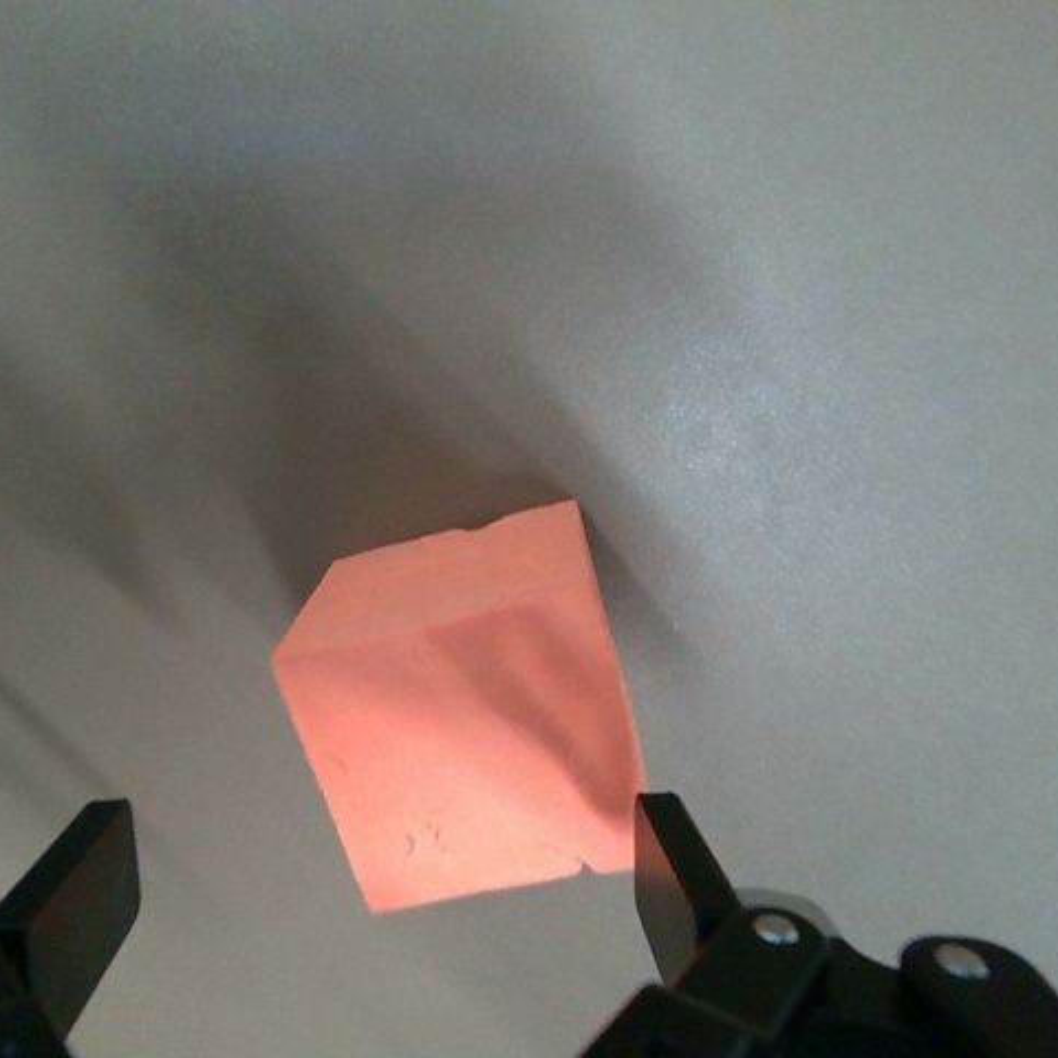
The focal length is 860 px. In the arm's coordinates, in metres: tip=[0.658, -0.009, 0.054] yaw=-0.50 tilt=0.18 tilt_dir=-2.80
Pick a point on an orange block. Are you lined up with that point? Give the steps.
Orange block: at (450, 682)
Going straight down, the gripper lands at: (392, 828)
Offset right in the image ~ 0.012 m
Offset up in the image ~ 0.032 m
Image right, in the arm's axes = (cos(yaw), sin(yaw)) = (cos(-0.50), sin(-0.50)) = (0.878, -0.479)
Image up, in the arm's axes = (-sin(yaw), cos(yaw)) = (0.479, 0.878)
Move = offset right * image right + offset up * image up = 0.012 * (0.878, -0.479) + 0.032 * (0.479, 0.878) = (0.026, 0.022) m
Target = tip + move = (0.658, -0.009) + (0.026, 0.022) = (0.684, 0.013) m
Length of the move = sqrt(0.026**2 + 0.022**2) = 0.034 m
Lined up (within 0.02 m)? 0.034 >= 0.02, so no
